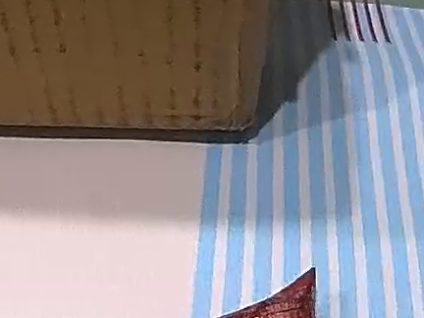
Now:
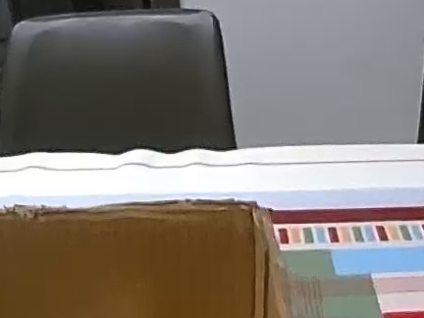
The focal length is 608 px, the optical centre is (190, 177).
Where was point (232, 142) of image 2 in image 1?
out of view
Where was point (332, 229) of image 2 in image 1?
out of view
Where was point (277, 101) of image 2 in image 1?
out of view
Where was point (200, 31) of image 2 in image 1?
out of view
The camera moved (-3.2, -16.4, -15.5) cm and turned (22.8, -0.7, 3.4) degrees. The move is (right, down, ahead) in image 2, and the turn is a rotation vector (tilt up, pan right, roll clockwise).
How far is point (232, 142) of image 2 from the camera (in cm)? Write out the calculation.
Match in image 1: out of view, so can't triangulate
Estimated depth ≈ 97.4 cm
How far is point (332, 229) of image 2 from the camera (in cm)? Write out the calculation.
Match in image 1: out of view, so can't triangulate
Estimated depth ≈ 59.2 cm
